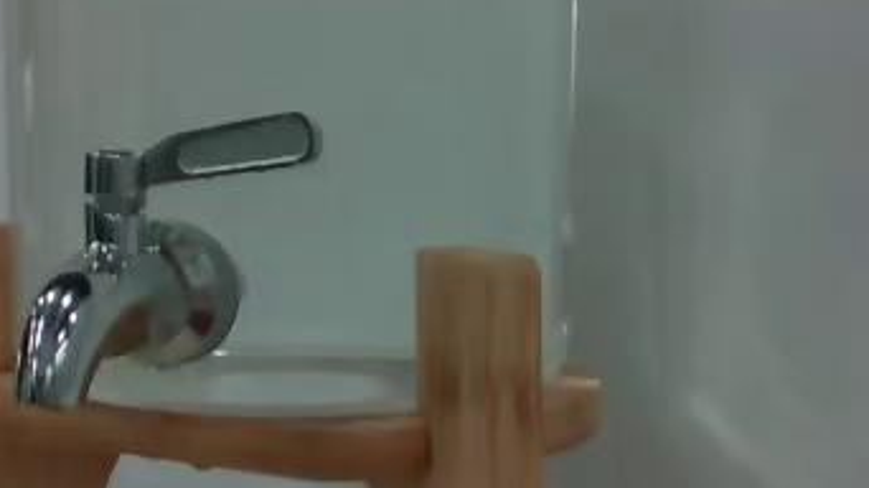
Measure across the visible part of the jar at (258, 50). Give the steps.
Actual size ~ 14.3 cm
Edge pixels: (11, 50), (572, 50)
Size in the image = 572 - 11 = 561 px
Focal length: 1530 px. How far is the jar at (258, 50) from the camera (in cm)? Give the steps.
Depth = focal length * actual size / size in the image = 1530 * 14.3 / 561 = 39.0 cm
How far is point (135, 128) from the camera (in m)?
0.361
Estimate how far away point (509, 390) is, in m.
0.340
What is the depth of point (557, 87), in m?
0.396
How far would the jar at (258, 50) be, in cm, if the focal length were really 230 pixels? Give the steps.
Depth = focal length * actual size / size in the image = 230 * 14.3 / 561 = 5.9 cm
